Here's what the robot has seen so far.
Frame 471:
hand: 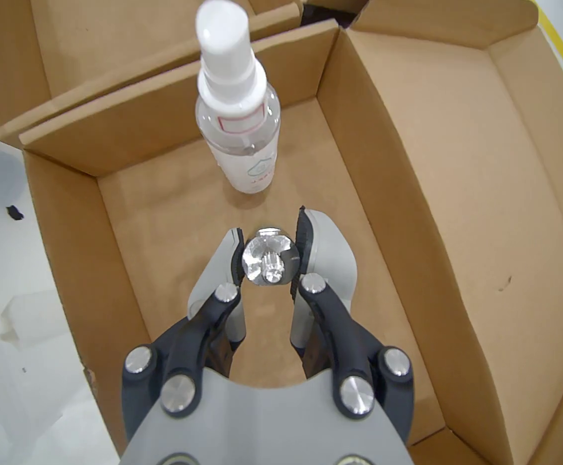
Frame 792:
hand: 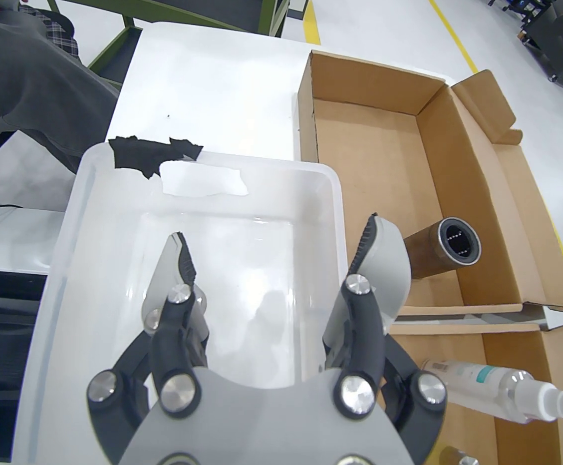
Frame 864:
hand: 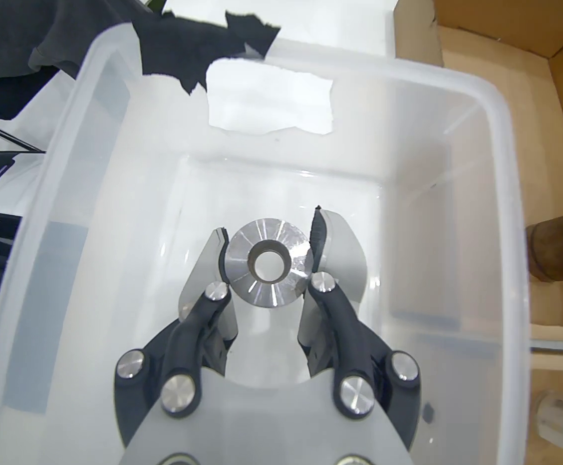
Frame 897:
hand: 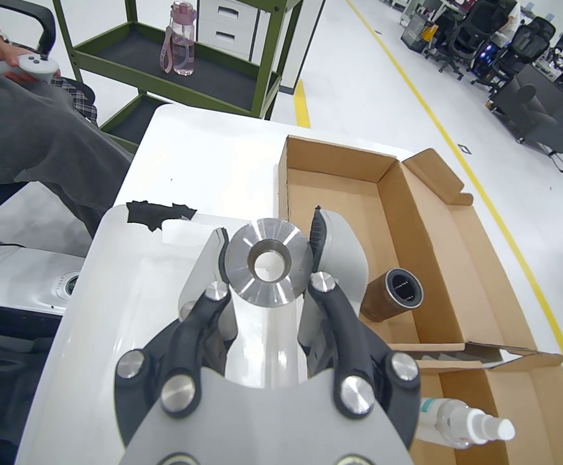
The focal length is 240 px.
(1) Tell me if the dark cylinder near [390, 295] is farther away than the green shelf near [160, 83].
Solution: no
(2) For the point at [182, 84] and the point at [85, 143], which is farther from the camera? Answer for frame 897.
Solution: Out of the point at [182, 84] and the point at [85, 143], the one further from the camera is the point at [182, 84].
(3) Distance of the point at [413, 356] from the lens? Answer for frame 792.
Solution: The range from the camera to the point at [413, 356] is 25.8 cm.
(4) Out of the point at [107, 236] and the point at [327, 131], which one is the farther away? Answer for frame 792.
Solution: Given the point at [107, 236] and the point at [327, 131], the farther one from the lens is the point at [327, 131].
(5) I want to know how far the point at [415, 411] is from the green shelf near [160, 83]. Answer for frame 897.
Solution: As the crow flies, the point at [415, 411] to the green shelf near [160, 83] is 94.2 cm.
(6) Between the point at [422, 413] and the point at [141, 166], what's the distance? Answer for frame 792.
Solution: A straight line from the point at [422, 413] to the point at [141, 166] would be 22.3 cm long.
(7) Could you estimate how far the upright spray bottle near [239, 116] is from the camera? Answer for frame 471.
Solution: The range from the camera to the upright spray bottle near [239, 116] is 9.1 cm.
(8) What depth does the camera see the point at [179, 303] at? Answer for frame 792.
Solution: Seen from the camera, the point at [179, 303] lies at a depth of 8.5 cm.
